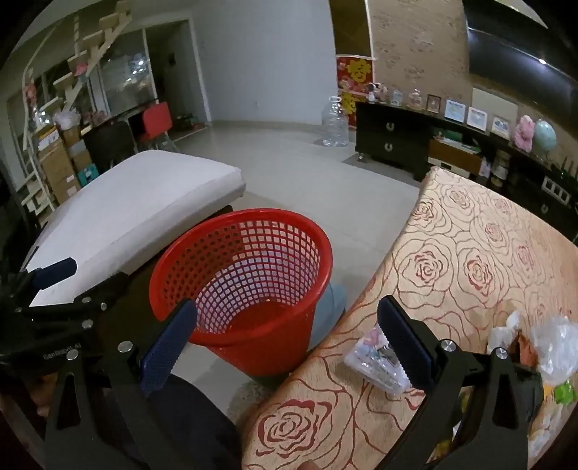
- Camera-to-surface at (115, 157) range? Measure in centimeters.
- Roughly 162.1 centimetres
- Which of the surface at (299, 92) and the surface at (410, 193) is the camera farther from?
- The surface at (299, 92)
- The surface at (426, 145) further away than the surface at (337, 76)? Write 1 for yes and 0 for no.
- 0
